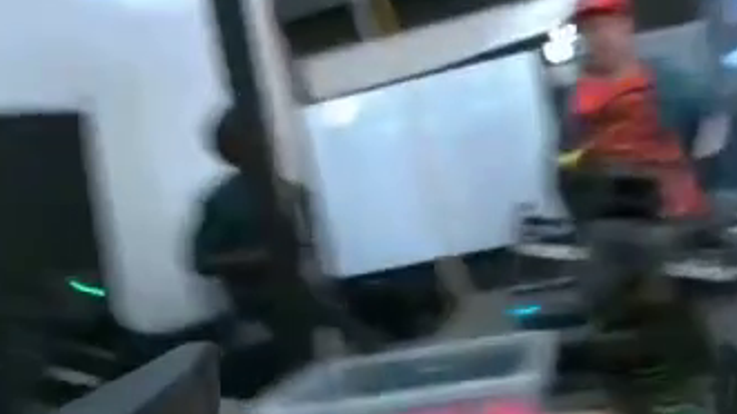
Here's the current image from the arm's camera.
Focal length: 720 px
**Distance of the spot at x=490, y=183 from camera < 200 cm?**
No.

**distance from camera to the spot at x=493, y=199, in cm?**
Somewhere near 334.9 cm.

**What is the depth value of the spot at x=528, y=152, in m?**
Close to 3.310 m.

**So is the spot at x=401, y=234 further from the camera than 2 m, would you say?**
Yes.

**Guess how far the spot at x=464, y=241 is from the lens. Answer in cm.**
Somewhere near 338.2 cm.

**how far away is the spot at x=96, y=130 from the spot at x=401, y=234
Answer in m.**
Approximately 1.409 m.

